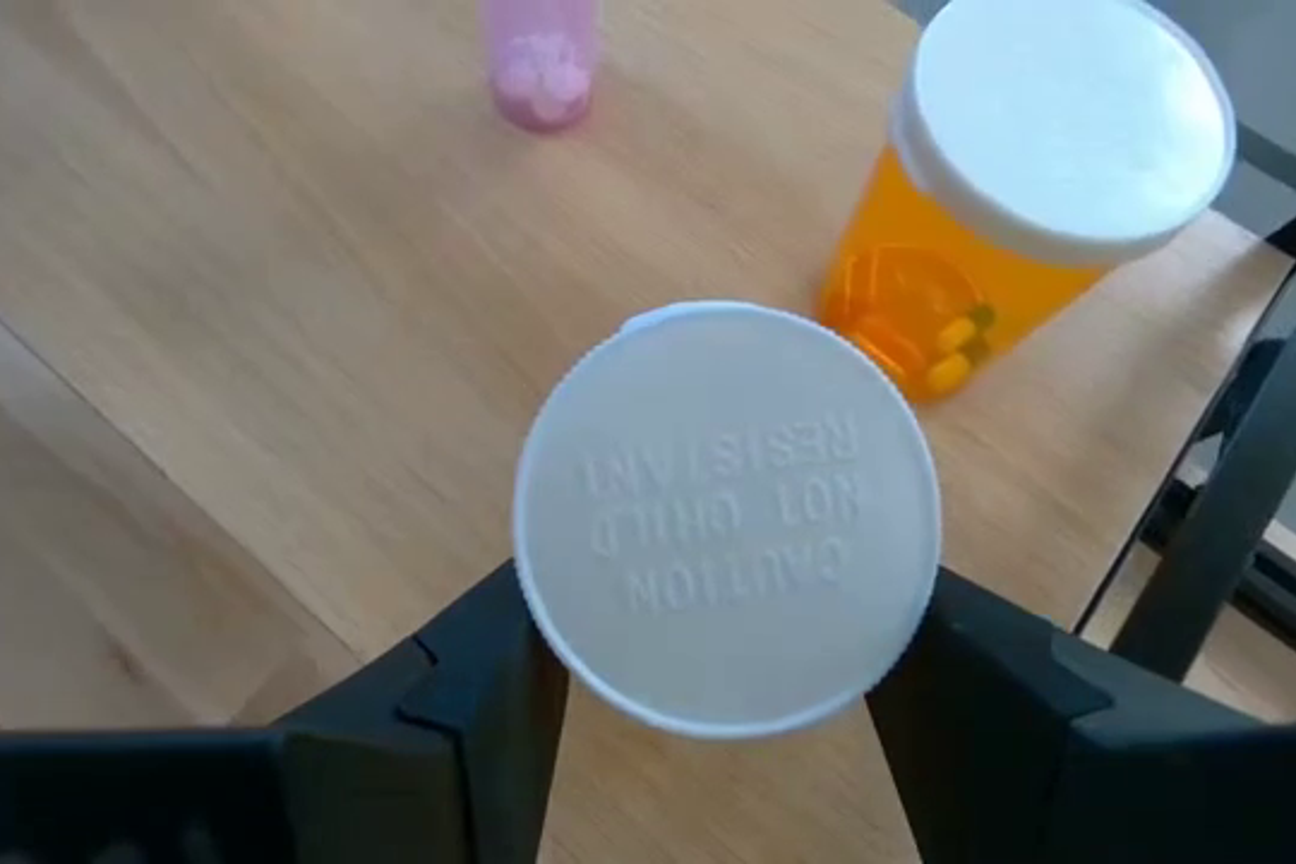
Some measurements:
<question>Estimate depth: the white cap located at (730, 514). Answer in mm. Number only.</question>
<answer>80</answer>
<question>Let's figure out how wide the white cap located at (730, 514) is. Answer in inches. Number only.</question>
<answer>1.7</answer>
